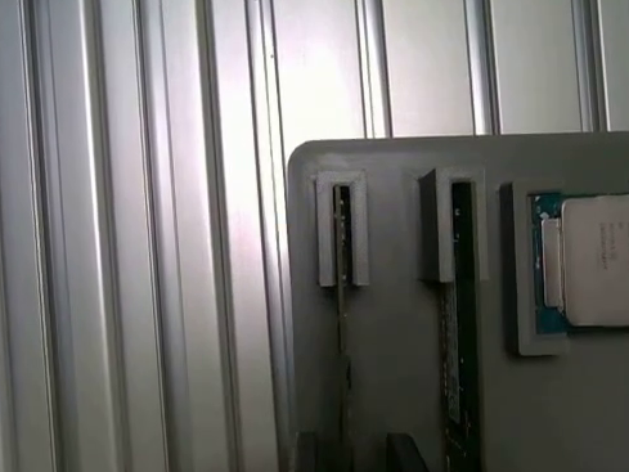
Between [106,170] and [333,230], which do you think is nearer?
[333,230]

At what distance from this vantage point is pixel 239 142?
0.185m

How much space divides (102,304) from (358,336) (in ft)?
0.302

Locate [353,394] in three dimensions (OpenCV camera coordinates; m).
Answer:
(0.013, 0.054, 0.172)

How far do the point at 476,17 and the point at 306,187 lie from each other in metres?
0.090

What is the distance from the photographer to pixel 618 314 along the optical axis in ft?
0.528

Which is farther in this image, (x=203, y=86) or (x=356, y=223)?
(x=203, y=86)

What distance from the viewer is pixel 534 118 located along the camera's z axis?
18.5 cm

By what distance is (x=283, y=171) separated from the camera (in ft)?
0.604

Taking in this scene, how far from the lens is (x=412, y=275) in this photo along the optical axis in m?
0.174

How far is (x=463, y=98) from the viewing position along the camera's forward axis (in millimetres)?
185

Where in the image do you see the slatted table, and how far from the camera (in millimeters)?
(98, 265), 181 millimeters

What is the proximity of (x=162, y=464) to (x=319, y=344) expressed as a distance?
7.2 centimetres

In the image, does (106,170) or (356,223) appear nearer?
(356,223)

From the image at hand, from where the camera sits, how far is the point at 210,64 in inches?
7.35

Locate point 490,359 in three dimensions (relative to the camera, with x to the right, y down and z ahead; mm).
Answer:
(61, 43, 173)

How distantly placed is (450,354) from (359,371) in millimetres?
31

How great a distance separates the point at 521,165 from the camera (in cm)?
17.6
